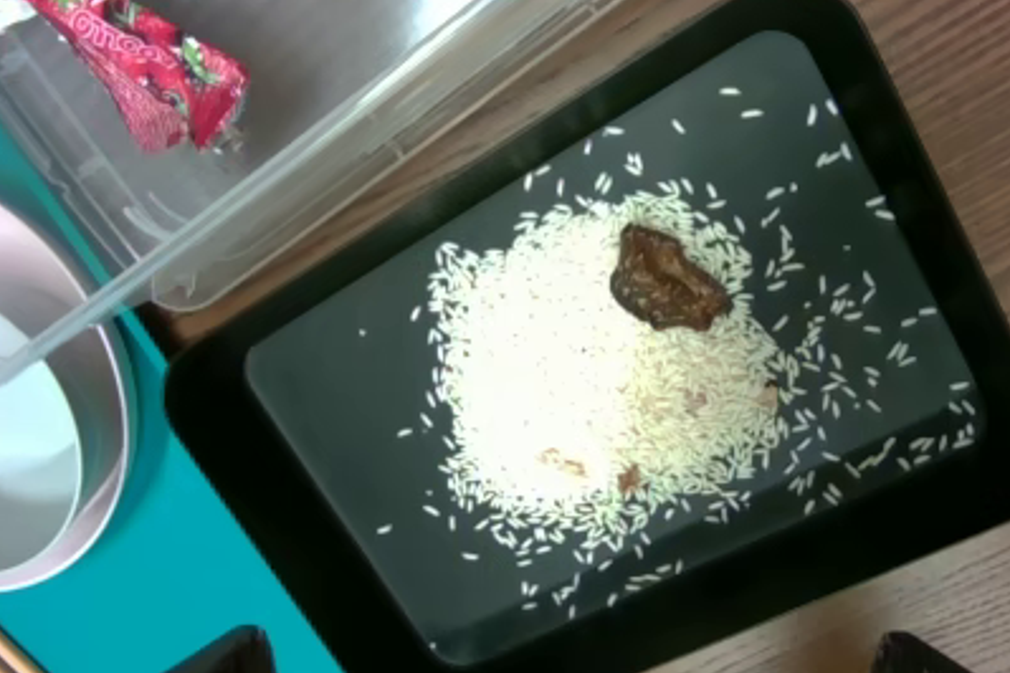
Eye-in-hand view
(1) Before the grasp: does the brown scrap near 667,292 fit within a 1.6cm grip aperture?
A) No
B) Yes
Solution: A)
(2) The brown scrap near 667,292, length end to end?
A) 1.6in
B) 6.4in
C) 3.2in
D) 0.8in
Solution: A)
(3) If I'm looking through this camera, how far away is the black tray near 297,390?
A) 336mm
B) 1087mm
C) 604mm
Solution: A)
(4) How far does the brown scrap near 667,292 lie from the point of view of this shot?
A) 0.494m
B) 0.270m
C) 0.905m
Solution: B)
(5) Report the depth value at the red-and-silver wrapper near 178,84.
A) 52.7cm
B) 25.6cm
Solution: B)
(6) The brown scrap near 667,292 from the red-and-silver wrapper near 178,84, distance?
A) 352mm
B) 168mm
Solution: B)
